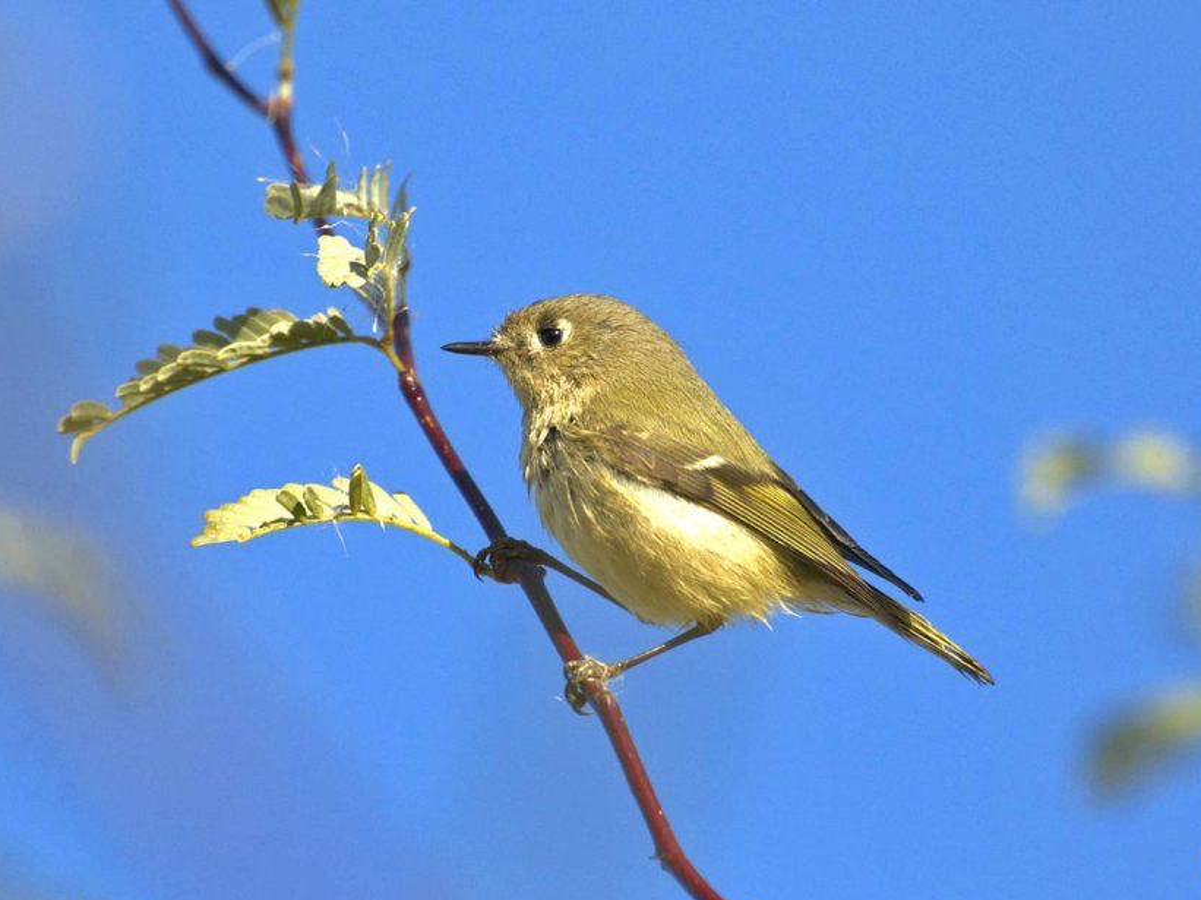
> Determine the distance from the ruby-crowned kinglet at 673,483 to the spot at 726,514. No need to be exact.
roughly 1 cm
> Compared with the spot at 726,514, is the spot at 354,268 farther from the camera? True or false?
false
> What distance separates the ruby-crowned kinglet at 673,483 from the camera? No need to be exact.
roughly 33 cm
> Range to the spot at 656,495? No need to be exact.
roughly 32 cm
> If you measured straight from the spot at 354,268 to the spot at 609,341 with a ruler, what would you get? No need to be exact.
roughly 13 cm
